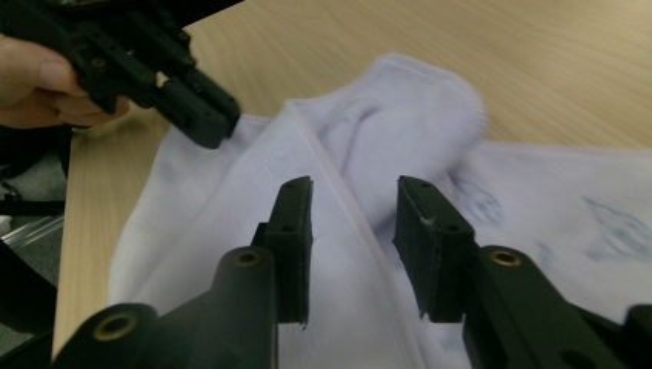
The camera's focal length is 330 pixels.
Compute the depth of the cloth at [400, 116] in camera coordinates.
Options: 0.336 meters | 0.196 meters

0.196 meters

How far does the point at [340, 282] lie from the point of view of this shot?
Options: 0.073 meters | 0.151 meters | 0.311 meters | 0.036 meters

0.151 meters

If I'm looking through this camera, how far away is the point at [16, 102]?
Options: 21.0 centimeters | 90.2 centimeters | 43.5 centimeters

21.0 centimeters

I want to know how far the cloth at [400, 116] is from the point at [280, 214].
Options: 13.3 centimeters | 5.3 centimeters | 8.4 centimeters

13.3 centimeters

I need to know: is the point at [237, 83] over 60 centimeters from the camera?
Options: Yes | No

No

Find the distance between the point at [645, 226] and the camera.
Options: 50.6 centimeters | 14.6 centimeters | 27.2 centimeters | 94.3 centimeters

14.6 centimeters

